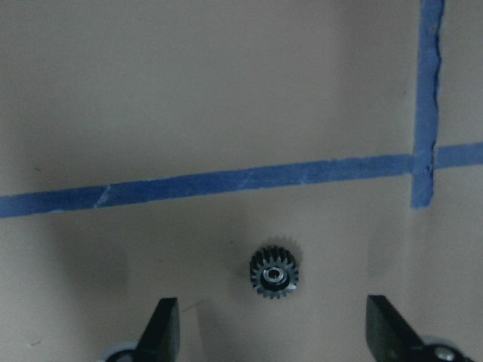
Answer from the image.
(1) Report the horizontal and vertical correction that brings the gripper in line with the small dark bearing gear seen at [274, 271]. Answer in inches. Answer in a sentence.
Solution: The in-plane displacement between the gripper axis and the small dark bearing gear seen at [274, 271] amounts to 0.1 inches right and 0.6 inches up.
